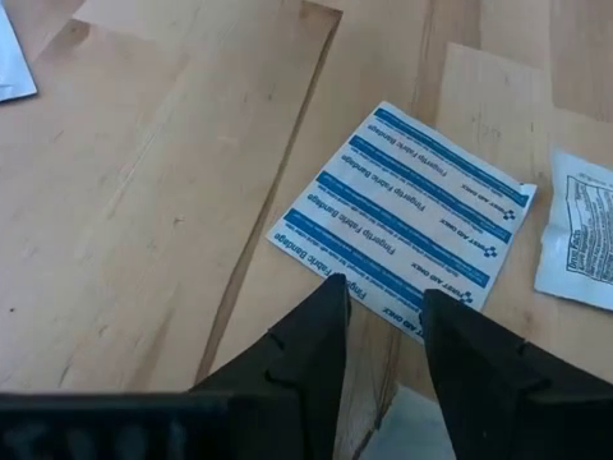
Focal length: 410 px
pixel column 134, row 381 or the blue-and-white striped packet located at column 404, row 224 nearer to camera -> pixel column 134, row 381
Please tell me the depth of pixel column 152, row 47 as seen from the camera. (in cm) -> around 16.0 centimetres
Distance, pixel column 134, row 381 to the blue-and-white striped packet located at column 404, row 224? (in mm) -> around 91 millimetres
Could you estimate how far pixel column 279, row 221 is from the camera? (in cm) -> around 13.4 centimetres
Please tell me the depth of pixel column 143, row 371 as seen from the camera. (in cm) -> around 11.3 centimetres
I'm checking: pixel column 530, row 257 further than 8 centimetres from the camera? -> yep
